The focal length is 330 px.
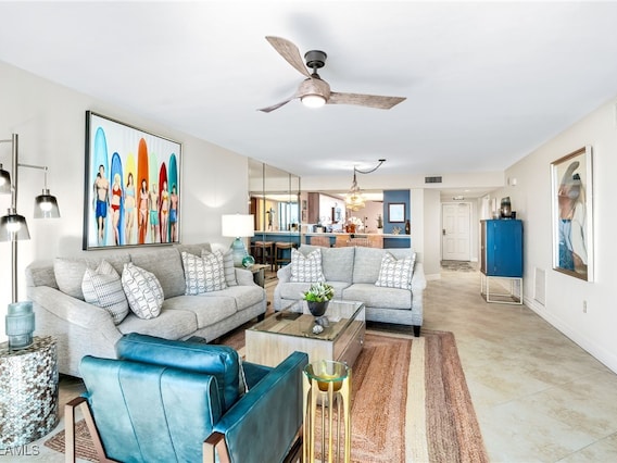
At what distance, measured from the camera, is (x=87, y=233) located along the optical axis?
3003 mm

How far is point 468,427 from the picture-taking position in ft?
6.69

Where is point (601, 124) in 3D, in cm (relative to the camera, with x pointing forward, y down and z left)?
(309, -101, -277)

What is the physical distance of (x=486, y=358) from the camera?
311 centimetres

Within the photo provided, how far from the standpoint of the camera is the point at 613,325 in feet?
9.43

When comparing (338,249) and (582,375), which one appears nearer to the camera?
(582,375)

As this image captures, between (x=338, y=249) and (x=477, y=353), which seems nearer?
(x=477, y=353)

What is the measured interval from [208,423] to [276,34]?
6.69ft

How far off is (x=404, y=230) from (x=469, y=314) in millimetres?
3381

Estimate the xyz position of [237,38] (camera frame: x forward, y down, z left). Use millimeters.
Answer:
(2038, -1191, 439)

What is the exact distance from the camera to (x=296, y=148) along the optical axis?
4.97 metres

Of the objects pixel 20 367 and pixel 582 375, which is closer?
pixel 20 367

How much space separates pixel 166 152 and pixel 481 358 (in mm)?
3999

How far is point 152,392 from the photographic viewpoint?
3.85 ft

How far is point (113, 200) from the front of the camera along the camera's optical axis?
3225 millimetres

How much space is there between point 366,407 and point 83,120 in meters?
3.34

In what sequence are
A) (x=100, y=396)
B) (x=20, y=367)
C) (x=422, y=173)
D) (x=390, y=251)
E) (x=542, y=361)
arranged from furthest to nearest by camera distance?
(x=422, y=173)
(x=390, y=251)
(x=542, y=361)
(x=20, y=367)
(x=100, y=396)

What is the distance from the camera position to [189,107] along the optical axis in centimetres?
325

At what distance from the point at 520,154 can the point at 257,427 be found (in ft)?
18.7

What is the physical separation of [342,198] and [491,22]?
407 inches

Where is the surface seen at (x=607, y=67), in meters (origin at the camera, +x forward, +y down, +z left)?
(2.38, -1.19, -2.18)

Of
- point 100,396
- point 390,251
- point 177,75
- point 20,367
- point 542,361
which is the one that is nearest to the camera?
point 100,396

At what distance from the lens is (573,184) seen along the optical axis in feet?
11.7
